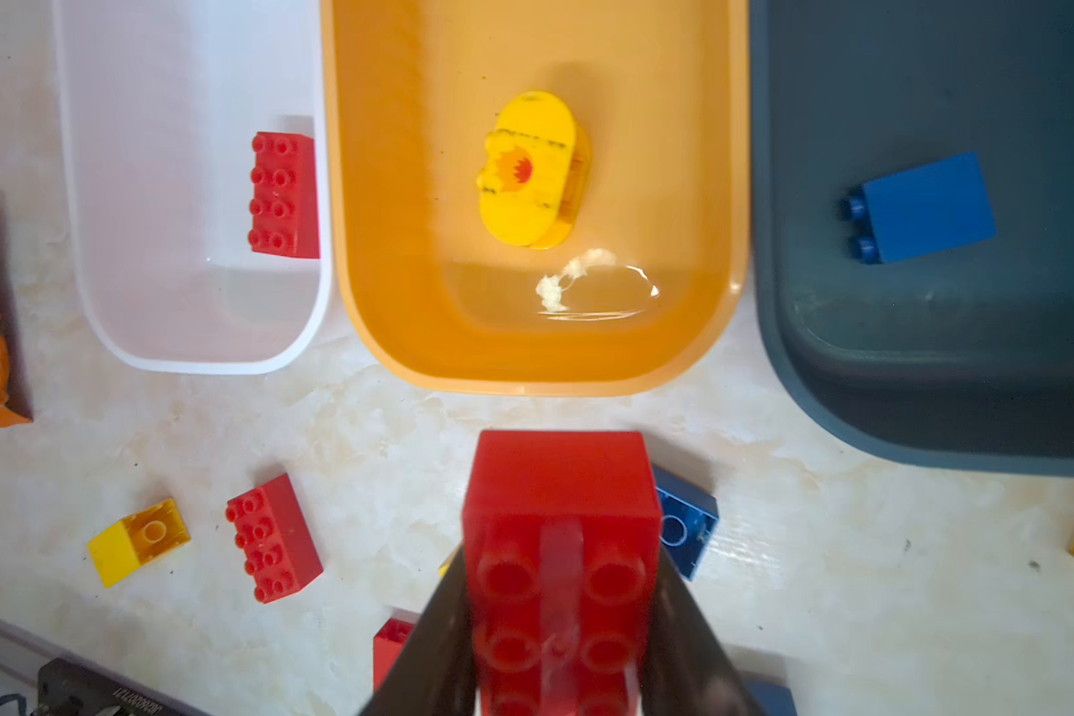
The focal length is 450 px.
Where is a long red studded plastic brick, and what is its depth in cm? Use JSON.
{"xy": [273, 537], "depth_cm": 27.3}
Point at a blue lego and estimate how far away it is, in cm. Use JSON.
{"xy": [918, 212], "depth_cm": 17.5}
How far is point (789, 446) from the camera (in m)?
0.210
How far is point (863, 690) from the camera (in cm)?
20.8
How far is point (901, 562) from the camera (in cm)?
20.1
